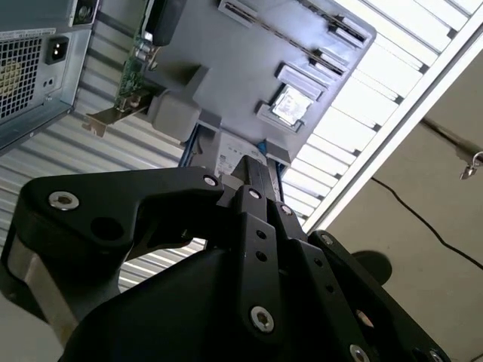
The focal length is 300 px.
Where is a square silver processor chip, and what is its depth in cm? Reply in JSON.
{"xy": [290, 105], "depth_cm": 33.5}
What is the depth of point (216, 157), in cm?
29.6
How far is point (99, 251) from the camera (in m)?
0.06
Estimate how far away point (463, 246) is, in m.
1.53
